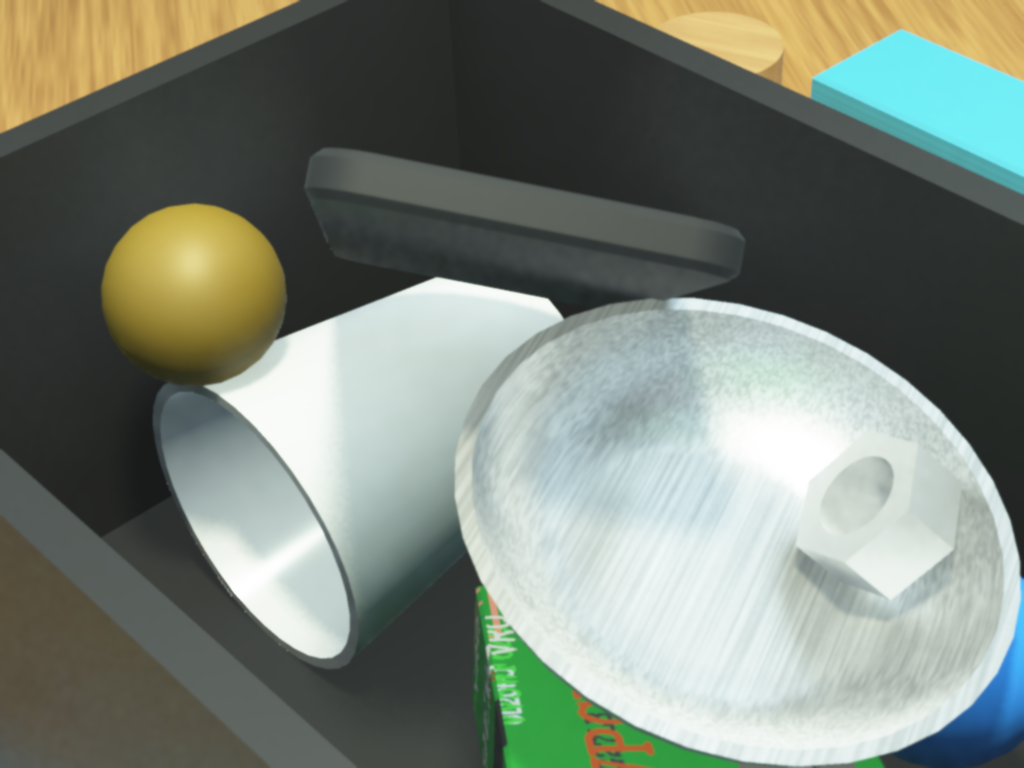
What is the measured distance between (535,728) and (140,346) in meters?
0.117

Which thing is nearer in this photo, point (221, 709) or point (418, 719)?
point (221, 709)

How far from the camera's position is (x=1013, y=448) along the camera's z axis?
0.401 m

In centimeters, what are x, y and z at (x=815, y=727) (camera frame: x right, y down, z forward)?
(5.2, 5.9, 31.7)

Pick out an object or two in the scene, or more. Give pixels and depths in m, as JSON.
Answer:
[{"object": "nut", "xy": [899, 526], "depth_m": 0.325}, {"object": "phone", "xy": [512, 232], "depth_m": 0.281}]

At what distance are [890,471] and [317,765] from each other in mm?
128

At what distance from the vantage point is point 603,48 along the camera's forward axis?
0.442 metres

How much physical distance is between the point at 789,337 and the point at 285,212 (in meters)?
0.162

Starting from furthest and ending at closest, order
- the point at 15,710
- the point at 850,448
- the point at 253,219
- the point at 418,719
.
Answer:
the point at 253,219 > the point at 418,719 > the point at 15,710 > the point at 850,448

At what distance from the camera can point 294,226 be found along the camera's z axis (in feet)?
1.568

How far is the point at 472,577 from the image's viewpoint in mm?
463

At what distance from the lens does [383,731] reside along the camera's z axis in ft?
1.397

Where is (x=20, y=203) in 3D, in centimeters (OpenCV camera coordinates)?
(-11.1, -4.1, 41.5)

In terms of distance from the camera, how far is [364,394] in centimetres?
41.0

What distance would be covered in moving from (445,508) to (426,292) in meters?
0.057

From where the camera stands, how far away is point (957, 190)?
37.9 cm

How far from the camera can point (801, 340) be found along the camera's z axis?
0.362 meters
